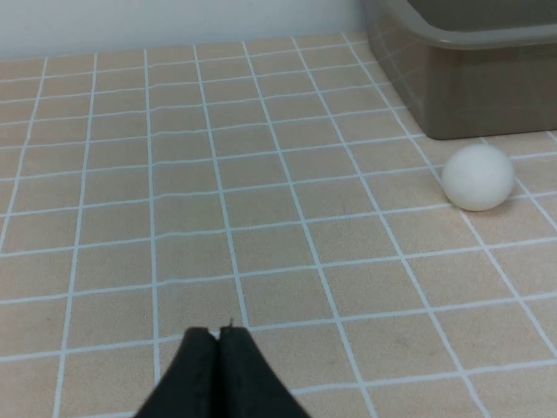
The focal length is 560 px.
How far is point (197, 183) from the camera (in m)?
0.387
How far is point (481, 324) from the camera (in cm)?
28.5
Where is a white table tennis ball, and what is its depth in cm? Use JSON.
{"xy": [479, 169], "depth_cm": 32.5}
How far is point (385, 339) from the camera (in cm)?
28.2
